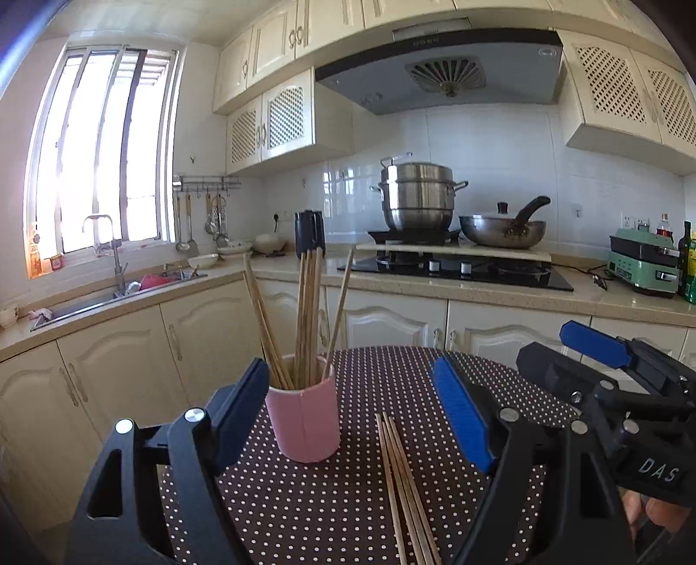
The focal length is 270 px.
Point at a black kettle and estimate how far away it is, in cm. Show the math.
Location: (310, 233)
Endpoints: (294, 234), (324, 232)
Apparent size = √((324 - 294)² + (234 - 232)²) = 30 px
Real size ≈ 13.8 cm
Depth = focal length · real size / apparent size = 270 · 13.8 / 30 = 124.2 cm
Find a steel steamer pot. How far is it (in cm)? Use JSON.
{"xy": [418, 198], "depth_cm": 82.7}
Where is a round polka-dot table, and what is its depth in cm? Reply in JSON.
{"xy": [331, 500], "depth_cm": 20.5}
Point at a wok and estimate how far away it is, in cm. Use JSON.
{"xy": [503, 230], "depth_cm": 65.9}
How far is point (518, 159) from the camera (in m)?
0.869
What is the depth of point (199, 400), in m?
0.862
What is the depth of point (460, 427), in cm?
8.3
